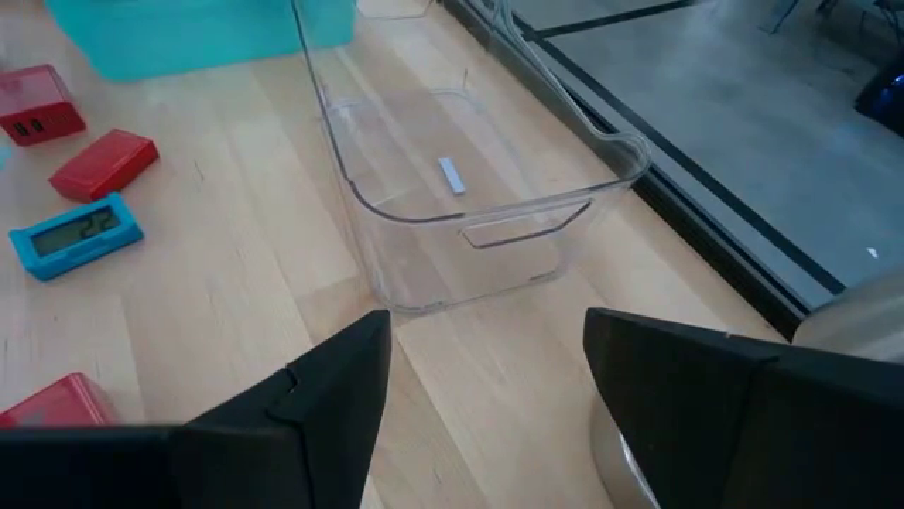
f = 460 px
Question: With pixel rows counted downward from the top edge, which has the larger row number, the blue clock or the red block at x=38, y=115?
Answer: the blue clock

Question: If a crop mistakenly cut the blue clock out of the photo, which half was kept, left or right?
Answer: right

